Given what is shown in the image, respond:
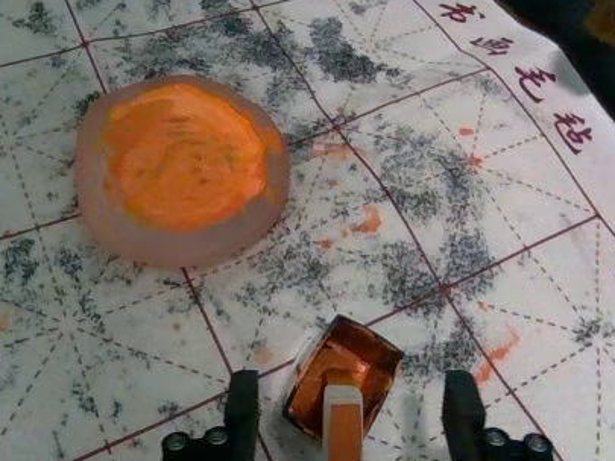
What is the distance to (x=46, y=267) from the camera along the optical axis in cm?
24.7

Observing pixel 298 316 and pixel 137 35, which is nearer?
pixel 298 316

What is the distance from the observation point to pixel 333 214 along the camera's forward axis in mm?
272

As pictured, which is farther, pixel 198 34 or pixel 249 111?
pixel 198 34

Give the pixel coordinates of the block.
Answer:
(343, 429)

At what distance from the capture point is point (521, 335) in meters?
0.254

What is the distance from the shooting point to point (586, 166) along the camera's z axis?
11.99 inches

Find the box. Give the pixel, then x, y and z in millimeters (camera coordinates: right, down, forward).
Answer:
[368, 358], at (21, 43, 204)

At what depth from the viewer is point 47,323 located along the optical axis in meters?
0.234

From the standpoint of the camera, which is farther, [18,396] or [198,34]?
[198,34]

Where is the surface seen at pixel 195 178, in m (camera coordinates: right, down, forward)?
(-0.049, -0.023, 0.262)

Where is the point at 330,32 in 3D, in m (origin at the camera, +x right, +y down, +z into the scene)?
(0.013, -0.115, 0.340)

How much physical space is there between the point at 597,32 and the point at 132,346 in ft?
0.827

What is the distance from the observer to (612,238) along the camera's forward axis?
286mm

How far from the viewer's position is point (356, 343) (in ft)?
0.674

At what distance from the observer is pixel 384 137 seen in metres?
0.298

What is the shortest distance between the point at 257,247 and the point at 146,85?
97mm

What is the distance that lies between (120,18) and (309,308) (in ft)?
0.645

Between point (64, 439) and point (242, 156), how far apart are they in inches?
5.20
